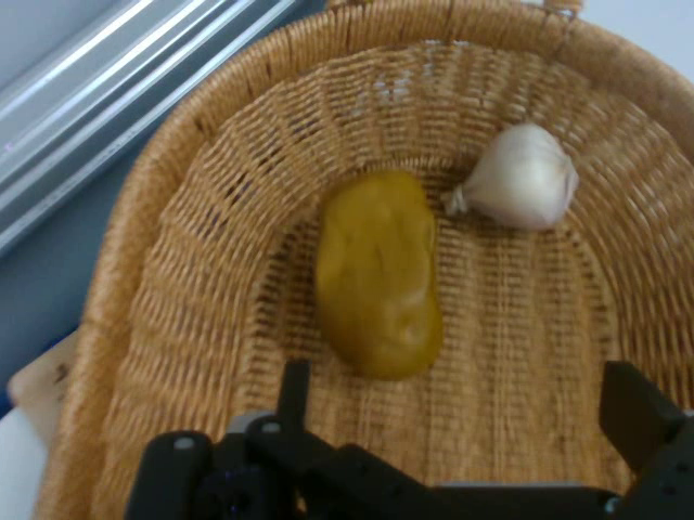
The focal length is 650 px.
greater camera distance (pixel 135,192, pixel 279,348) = Pixel 279,348
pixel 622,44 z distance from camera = 11.3 in
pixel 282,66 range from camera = 11.7 in
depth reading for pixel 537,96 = 12.6 in
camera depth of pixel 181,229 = 11.5 in
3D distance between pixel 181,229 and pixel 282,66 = 3.4 in
